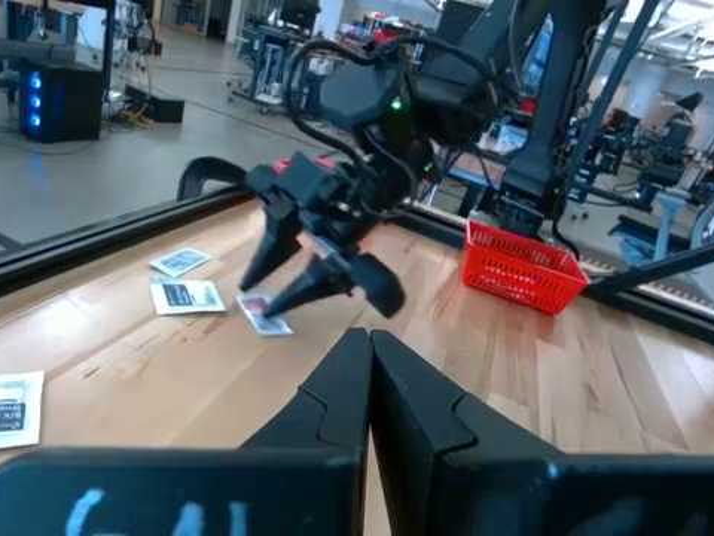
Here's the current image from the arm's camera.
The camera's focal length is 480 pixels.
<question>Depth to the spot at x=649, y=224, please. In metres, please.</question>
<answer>Approximately 2.938 metres.</answer>
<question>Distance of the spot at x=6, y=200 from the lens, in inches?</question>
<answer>Approximately 78.3 inches.</answer>
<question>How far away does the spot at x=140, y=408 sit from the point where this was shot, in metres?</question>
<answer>Approximately 0.284 metres.</answer>
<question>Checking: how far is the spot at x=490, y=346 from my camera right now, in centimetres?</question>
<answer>Approximately 48.4 centimetres.</answer>
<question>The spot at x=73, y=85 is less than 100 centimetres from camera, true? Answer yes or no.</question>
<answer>No.</answer>
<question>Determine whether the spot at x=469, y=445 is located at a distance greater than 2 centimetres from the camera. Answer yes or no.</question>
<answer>Yes.</answer>
